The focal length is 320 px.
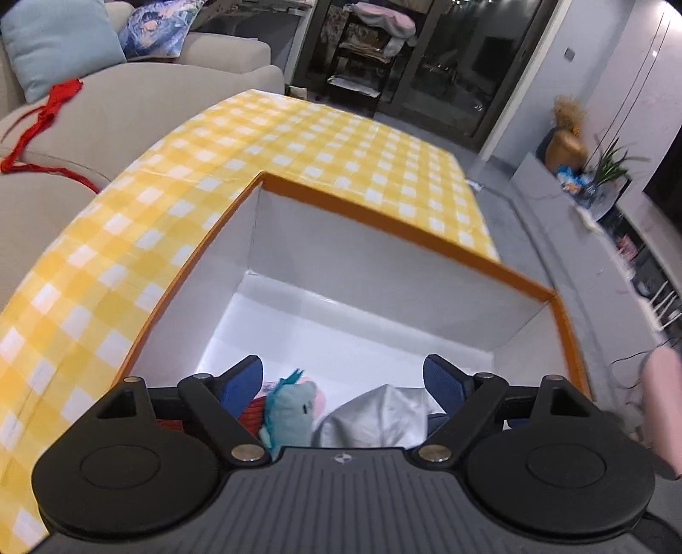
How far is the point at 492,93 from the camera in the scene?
6.838 ft

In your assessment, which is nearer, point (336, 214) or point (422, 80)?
point (336, 214)

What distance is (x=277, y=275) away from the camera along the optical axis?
312 mm

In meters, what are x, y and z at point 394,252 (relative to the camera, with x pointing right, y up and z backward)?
(0.044, 0.028, -0.267)

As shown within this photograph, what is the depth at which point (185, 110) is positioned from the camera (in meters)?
0.55

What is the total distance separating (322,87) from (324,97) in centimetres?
10.9

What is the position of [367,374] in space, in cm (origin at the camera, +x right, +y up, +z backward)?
(2.3, -8.1, -28.2)

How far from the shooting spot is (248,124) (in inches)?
21.69

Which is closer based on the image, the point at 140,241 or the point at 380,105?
the point at 140,241

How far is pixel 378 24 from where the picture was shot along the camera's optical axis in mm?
1575

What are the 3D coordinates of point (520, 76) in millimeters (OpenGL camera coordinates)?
(1444, 1688, -1866)

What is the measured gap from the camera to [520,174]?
85.12 inches

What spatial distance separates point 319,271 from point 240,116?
0.46 m

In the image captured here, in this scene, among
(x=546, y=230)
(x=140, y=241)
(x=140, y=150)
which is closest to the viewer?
(x=140, y=241)

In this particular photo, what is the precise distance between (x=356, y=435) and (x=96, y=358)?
0.717 ft

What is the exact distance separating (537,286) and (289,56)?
246.3 cm

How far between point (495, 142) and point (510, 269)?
2590 mm

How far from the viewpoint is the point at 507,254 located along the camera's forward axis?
1.40 meters

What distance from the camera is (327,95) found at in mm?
2106

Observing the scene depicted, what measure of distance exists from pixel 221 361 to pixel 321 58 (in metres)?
2.58

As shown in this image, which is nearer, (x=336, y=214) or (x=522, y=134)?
(x=336, y=214)

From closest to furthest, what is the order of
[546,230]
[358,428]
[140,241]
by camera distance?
1. [358,428]
2. [140,241]
3. [546,230]

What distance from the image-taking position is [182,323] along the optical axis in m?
0.17
